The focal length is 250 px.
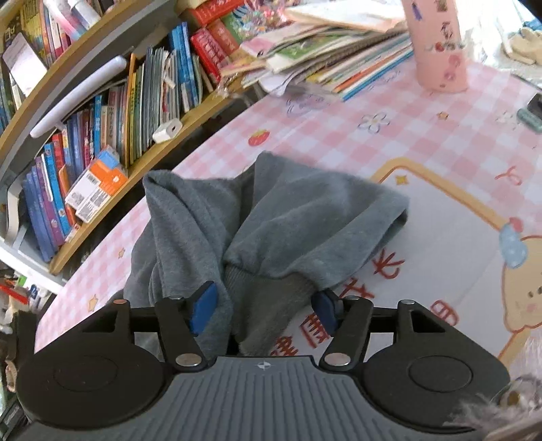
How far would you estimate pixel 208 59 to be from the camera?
44.1 centimetres

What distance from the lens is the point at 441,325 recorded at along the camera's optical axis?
6.4 centimetres

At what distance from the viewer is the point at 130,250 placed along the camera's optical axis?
386mm

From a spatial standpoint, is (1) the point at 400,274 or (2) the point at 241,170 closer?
(1) the point at 400,274

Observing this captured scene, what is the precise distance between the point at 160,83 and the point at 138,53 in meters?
0.096

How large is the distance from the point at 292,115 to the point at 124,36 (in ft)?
1.371

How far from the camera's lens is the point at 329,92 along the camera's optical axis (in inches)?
13.19

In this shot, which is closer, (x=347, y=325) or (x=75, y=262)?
(x=347, y=325)

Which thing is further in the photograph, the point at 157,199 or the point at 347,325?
the point at 157,199

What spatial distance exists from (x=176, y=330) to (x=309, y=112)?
1.211 ft

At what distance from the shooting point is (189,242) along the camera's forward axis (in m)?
0.169

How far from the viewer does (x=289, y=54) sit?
1.021 feet

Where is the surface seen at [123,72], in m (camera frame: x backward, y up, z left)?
(-0.391, 0.317, 0.285)

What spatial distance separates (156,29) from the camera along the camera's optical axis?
1.326ft

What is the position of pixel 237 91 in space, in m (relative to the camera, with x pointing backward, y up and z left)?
(-0.448, 0.267, 0.050)

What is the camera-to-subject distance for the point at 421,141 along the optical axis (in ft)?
0.761

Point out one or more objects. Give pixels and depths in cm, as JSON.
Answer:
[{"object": "table", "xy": [390, 142], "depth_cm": 25.3}]

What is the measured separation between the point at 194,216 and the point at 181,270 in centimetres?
4.5
